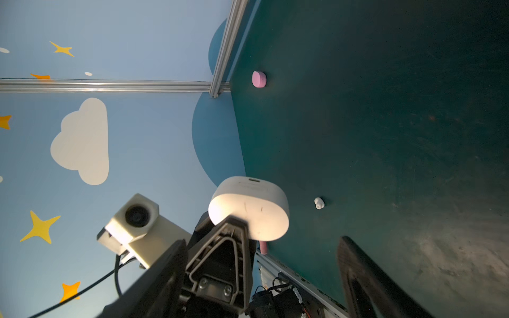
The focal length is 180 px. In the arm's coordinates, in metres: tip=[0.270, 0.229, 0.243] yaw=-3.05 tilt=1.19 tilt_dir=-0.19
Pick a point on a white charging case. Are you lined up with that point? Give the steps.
White charging case: at (251, 199)
Going straight down, the gripper lands at: (461, 176)
Gap right in the picture ≈ -0.026 m
Gap up in the picture ≈ 0.011 m (measured in the arm's xy plane; from this camera angle, the point appears below the landing spot)
Picture right, in the arm's axes = (cos(yaw), sin(yaw)) = (cos(-3.05), sin(-3.05)) = (-0.996, -0.091)
Picture up, in the arm's axes = (-sin(yaw), cos(yaw)) = (0.091, -0.996)
Move = gap right · picture right + gap up · picture up = -0.026 · (-0.996, -0.091) + 0.011 · (0.091, -0.996) = (0.027, -0.009) m
Target = tip + move = (0.270, 0.229) + (0.027, -0.009) = (0.297, 0.220) m
Length of the move = √(0.027² + (-0.009)²) = 0.028 m
Lined up (within 0.02 m)? 0.028 ≥ 0.02, so no
